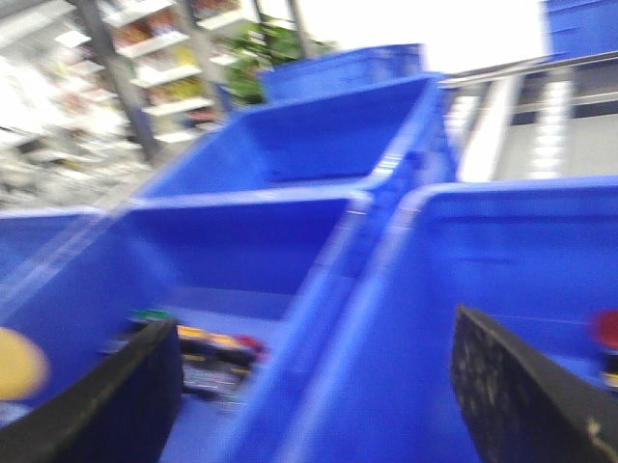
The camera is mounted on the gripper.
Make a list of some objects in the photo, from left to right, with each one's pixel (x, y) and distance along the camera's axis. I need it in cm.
blue plastic bin: [29, 239]; 82.1 cm
blue plastic bin: [273, 270]; 61.7 cm
blue plastic bin: [372, 139]; 79.6 cm
blue plastic bin: [540, 258]; 42.7 cm
blue plastic bin: [578, 28]; 110.1 cm

